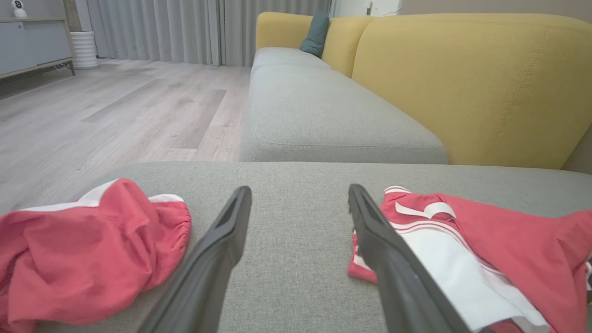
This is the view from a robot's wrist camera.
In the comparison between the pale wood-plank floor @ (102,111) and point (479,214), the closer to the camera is point (479,214).
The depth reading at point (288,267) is 9.2 inches.
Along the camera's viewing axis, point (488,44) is 24.2 inches out.
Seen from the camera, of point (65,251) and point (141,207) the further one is point (141,207).
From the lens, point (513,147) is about 23.7 inches away.
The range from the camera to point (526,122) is 22.3 inches.
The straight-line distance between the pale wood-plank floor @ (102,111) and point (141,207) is 70.5 inches.
